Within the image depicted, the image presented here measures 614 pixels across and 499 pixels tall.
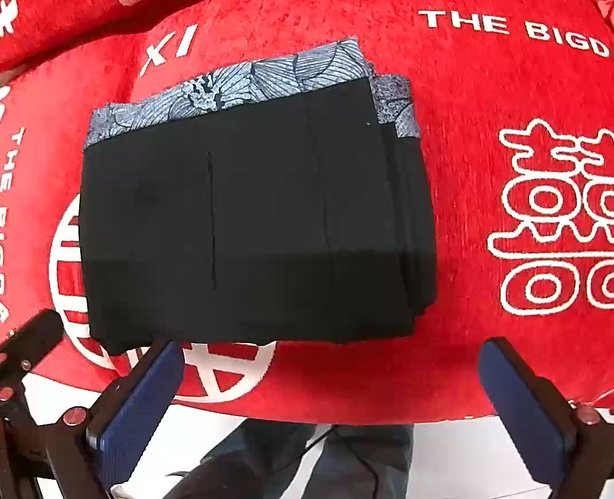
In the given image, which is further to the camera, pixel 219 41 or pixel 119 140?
pixel 219 41

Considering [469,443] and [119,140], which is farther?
[469,443]

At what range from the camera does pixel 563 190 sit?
0.773 feet

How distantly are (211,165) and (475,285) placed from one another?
8.35 inches

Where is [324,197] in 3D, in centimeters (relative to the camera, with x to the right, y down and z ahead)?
(1.0, -3.0, 20.1)

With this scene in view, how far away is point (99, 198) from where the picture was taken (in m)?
0.238

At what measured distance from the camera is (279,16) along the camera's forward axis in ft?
1.028

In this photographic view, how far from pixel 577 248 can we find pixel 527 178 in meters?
0.076

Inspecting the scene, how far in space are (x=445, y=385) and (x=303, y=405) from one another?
0.128m

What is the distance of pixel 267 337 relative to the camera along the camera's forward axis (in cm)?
21.1

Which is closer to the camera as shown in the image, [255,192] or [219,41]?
[255,192]

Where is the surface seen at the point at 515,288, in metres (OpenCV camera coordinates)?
(0.165, 0.033, 0.243)

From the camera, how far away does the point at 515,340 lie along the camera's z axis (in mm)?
245

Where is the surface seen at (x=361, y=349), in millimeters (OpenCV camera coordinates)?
(42, 80, 269)

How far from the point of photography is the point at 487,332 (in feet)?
0.817

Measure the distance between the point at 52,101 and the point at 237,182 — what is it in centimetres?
40.8

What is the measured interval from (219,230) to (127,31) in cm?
39.1

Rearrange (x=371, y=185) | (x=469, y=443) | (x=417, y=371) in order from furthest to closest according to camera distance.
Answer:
(x=469, y=443)
(x=417, y=371)
(x=371, y=185)

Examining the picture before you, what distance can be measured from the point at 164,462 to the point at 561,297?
1.052 metres

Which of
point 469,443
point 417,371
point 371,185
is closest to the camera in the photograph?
point 371,185

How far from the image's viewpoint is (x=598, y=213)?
0.227 metres

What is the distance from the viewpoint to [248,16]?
0.322 m

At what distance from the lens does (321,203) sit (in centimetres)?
20.1
